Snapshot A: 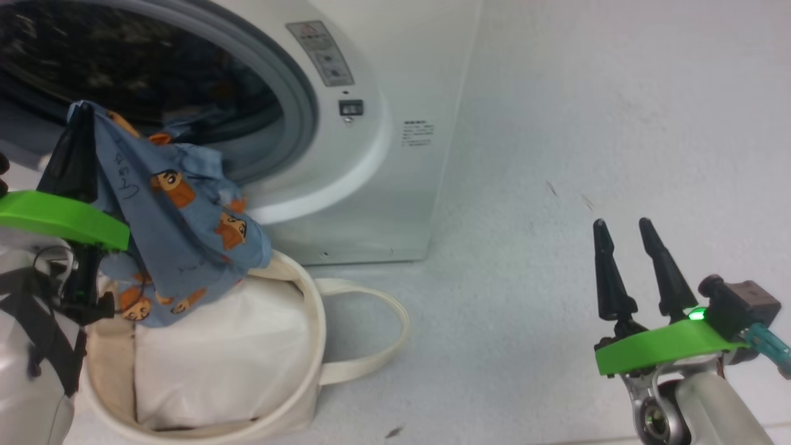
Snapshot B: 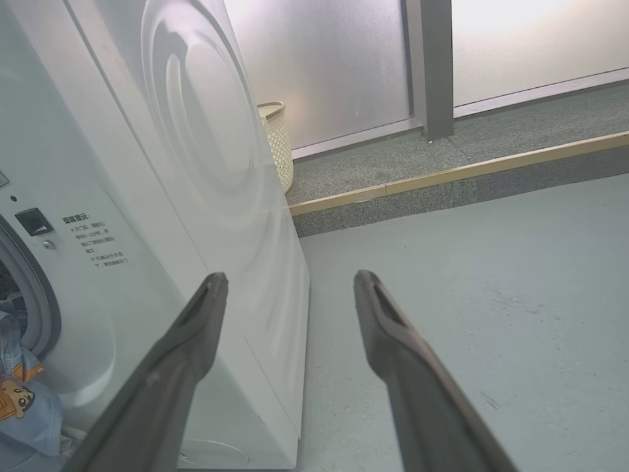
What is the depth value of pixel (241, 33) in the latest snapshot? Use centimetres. 102.3 cm
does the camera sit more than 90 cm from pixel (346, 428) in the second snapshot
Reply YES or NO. NO
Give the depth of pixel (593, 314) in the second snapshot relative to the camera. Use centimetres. 63.5 cm
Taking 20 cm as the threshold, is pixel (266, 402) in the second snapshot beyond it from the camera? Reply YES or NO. YES
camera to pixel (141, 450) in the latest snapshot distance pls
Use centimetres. 6.0 cm
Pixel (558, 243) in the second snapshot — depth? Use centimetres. 80.5 cm
